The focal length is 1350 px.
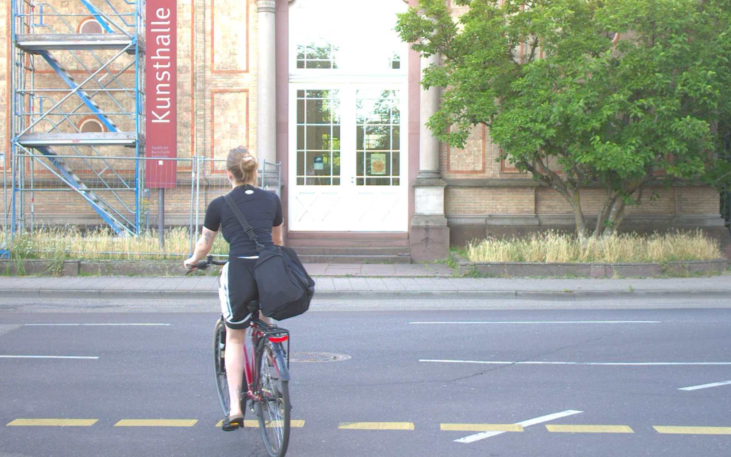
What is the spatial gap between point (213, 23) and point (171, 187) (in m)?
4.97

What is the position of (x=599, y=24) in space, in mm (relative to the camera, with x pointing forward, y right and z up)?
(26638, 4624, 4005)

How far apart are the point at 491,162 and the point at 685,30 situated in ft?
21.5

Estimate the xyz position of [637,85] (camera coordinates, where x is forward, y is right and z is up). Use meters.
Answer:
(24.71, 4.99, 2.60)

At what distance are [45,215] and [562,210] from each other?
1129 cm

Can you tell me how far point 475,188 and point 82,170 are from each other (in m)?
8.56

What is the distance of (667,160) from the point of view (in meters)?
25.6

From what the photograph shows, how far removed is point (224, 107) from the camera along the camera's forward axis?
2963 cm

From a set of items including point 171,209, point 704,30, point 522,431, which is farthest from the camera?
point 171,209

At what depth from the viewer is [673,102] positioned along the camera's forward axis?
24838mm

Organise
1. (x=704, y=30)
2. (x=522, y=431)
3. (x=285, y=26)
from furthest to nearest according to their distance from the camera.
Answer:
(x=285, y=26), (x=704, y=30), (x=522, y=431)

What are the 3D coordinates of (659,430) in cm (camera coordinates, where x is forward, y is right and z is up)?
(891, 194, -133)

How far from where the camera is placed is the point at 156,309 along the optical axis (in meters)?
19.4

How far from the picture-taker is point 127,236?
28195mm

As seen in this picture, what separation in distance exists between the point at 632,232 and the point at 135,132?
36.4 ft

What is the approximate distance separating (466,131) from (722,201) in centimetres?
579

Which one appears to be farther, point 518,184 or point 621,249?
point 518,184

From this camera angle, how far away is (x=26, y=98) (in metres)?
27.4

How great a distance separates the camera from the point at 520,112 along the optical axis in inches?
1001

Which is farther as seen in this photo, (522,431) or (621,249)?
(621,249)

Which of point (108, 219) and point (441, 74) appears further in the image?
point (108, 219)

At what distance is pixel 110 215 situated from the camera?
29.7m

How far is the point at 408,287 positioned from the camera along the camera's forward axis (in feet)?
77.1
